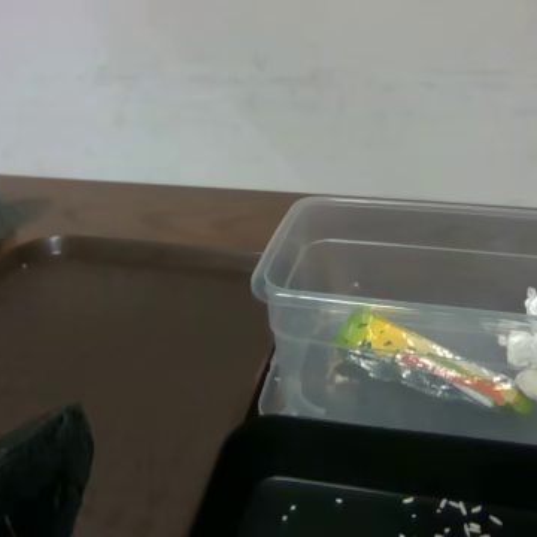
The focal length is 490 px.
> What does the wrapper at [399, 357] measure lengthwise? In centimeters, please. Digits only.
10.3
